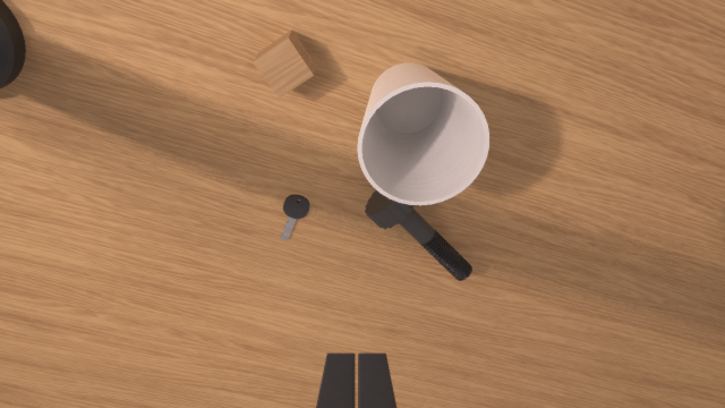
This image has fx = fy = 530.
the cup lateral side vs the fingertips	Right
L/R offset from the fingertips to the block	Left by 5.5 cm
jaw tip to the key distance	39.2 cm
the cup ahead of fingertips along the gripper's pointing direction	34.7 cm
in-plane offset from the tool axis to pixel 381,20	Right by 1.9 cm, then up by 1.9 cm
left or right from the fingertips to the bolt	Right
